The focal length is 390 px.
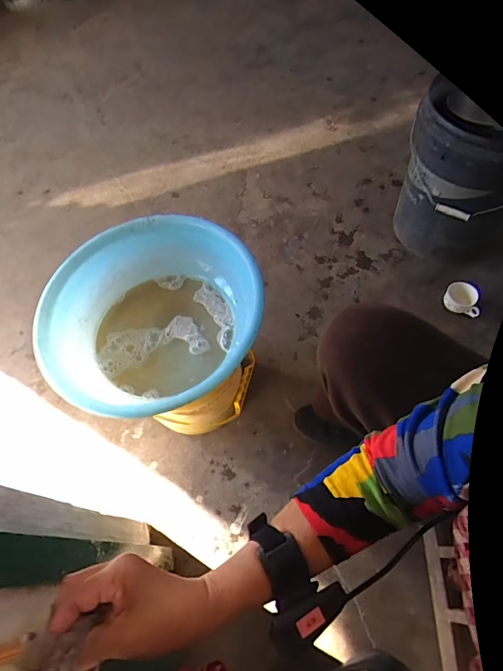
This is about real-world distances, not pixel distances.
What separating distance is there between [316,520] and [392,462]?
85mm

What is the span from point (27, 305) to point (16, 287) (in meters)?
0.09

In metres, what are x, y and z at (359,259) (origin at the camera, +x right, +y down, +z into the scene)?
(0.291, -0.205, 1.056)

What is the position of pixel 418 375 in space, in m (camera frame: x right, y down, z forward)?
(0.189, 0.045, 0.441)

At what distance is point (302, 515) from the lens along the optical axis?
0.36 m

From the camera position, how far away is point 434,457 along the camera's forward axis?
0.30 m

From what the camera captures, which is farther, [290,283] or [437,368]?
[290,283]

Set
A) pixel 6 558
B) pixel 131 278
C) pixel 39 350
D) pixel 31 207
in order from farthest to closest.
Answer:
pixel 31 207 > pixel 131 278 > pixel 39 350 > pixel 6 558

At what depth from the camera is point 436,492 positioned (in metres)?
0.31

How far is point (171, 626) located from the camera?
0.963ft

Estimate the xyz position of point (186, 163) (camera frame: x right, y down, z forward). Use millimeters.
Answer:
(-214, -570, 1296)

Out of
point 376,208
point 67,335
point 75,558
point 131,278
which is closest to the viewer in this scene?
point 75,558

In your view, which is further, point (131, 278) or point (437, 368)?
point (131, 278)

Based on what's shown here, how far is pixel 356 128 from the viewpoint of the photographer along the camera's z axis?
1280 mm

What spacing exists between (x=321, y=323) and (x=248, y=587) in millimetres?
708

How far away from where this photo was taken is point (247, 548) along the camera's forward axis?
0.34m

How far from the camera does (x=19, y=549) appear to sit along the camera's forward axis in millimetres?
330

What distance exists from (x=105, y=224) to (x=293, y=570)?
1192 millimetres

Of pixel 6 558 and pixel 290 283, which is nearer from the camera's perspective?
pixel 6 558

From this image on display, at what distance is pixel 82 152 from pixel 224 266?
44.05 inches

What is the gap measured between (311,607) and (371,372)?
23.3cm

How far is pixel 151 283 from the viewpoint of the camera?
73.6 cm

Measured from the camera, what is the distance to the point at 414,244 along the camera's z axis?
102.2 cm
